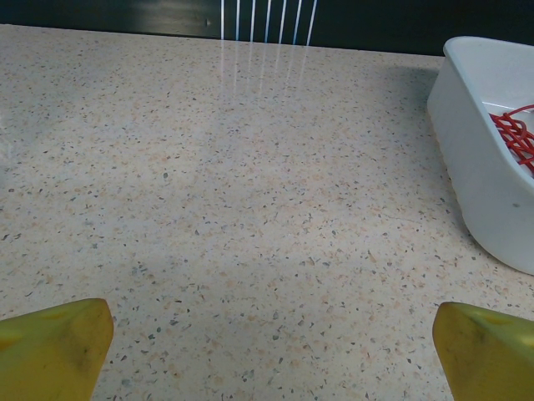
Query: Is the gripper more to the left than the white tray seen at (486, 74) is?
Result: Yep.
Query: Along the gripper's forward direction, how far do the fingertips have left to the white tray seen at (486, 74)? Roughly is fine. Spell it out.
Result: Eleven inches.
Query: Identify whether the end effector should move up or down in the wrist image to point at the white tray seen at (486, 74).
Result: Up.
